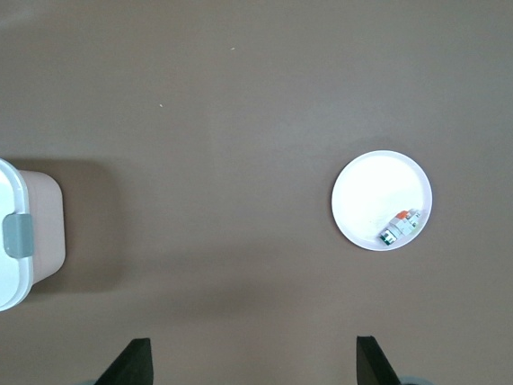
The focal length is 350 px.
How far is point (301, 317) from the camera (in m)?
0.678
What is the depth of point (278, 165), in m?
0.649
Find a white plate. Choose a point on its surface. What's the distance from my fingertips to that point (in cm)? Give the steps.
Where the fingertips would meet: pixel (254, 344), depth: about 16.4 cm
White plate: pixel (384, 183), depth: about 64.6 cm
Forward = object depth - fingertip depth = 64.6 - 16.4 = 48.2 cm
Right of the fingertips: about 21.0 cm
Down from the fingertips: about -12.2 cm
Total distance = sqrt(forward^2 + right^2 + down^2) = sqrt(48.2^2 + 21.0^2 + (-12.2)^2) = 54.0 cm
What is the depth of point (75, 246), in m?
0.668
